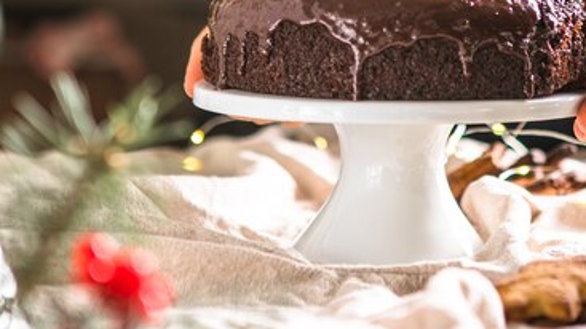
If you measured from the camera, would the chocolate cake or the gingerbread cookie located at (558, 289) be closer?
gingerbread cookie
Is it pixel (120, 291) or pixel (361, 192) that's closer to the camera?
pixel (120, 291)
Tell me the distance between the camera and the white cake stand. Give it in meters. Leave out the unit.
1.32
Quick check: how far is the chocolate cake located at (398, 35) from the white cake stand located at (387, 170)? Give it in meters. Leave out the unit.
0.10
